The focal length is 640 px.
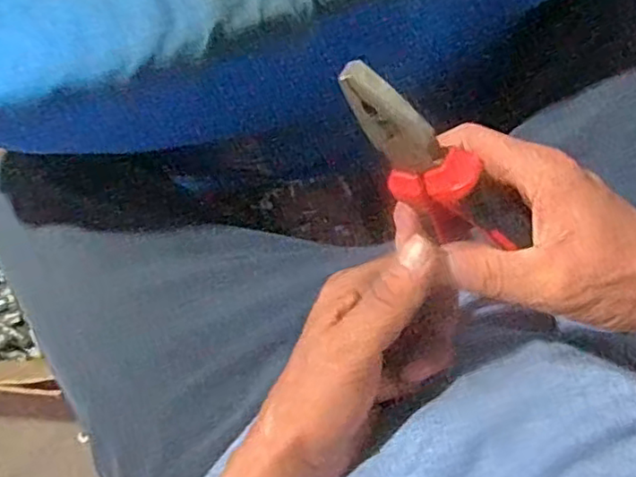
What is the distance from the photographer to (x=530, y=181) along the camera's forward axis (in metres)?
0.268

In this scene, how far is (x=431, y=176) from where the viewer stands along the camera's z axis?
0.858ft

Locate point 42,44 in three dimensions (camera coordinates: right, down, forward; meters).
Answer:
(-0.157, -0.113, 0.369)

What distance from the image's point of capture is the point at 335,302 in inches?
12.14

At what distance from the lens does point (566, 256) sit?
0.261m

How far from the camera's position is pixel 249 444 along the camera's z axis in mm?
296

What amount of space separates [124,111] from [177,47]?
2.27 inches

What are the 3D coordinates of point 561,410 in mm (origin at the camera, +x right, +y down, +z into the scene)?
(110, 76, 285)

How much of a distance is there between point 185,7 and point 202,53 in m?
0.028

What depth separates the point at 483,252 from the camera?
27.8 centimetres

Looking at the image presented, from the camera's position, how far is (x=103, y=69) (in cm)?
36.6

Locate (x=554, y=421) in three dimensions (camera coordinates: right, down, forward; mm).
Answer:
(106, 80, 282)

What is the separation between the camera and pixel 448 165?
0.851 ft

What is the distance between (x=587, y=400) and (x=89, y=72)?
313 millimetres

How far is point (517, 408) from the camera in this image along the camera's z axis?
289 mm
